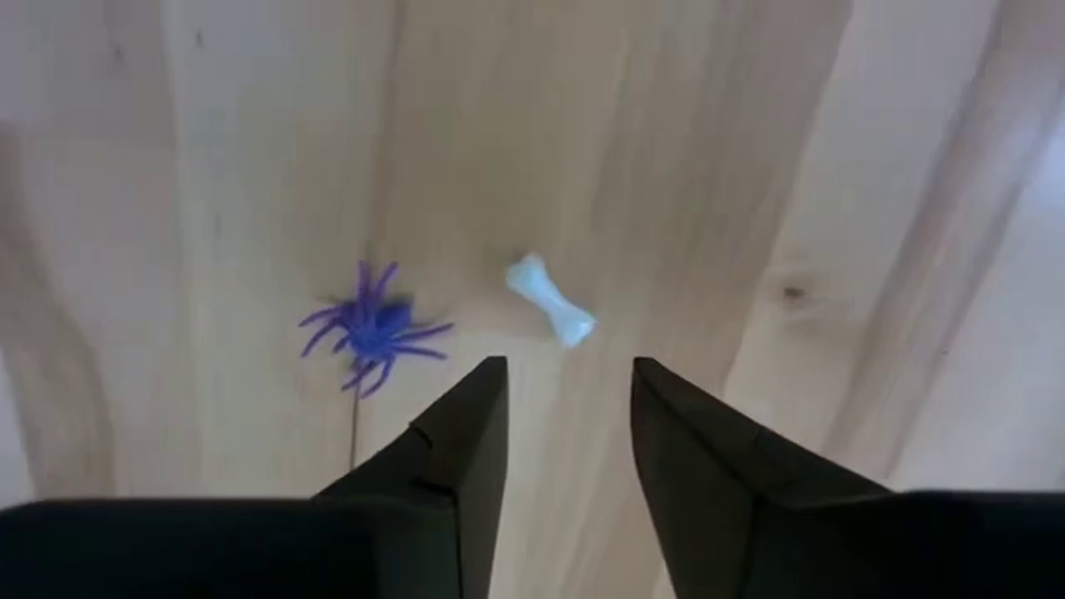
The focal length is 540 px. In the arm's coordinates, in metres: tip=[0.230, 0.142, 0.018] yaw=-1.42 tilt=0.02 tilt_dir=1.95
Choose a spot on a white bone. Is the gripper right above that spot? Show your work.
White bone: at (551, 301)
Going straight down, the gripper lands at: (573, 338)
Gap right in the image ≈ -0.006 m
Gap up in the image ≈ 0.010 m
Image right, in the arm's axes = (cos(yaw), sin(yaw)) = (cos(-1.42), sin(-1.42)) = (0.150, -0.989)
Image up, in the arm's axes = (-sin(yaw), cos(yaw)) = (0.989, 0.150)
Move = gap right * image right + gap up * image up = -0.006 * (0.150, -0.989) + 0.010 * (0.989, 0.150) = (0.009, 0.007) m
Goal = tip + move = (0.230, 0.142) + (0.009, 0.007) = (0.239, 0.149) m
Length of the move = sqrt(0.009^2 + 0.007^2) = 0.011 m
Lined up (within 0.02 m)? 0.011 < 0.02, so yes
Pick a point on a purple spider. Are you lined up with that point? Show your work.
Purple spider: at (370, 328)
Going straight down, the gripper lands at: (573, 338)
Gap right in the image ≈ -0.048 m
Gap up in the image ≈ 0.003 m
Image right, in the arm's axes = (cos(yaw), sin(yaw)) = (cos(-1.42), sin(-1.42)) = (0.150, -0.989)
Image up, in the arm's axes = (-sin(yaw), cos(yaw)) = (0.989, 0.150)
Move = gap right * image right + gap up * image up = -0.048 * (0.150, -0.989) + 0.003 * (0.989, 0.150) = (-0.004, 0.048) m
Goal = tip + move = (0.230, 0.142) + (-0.004, 0.048) = (0.226, 0.190) m
Length of the move = sqrt((-0.004)^2 + 0.048^2) = 0.048 m
Lined up (within 0.02 m)? 0.048 >= 0.02, so no
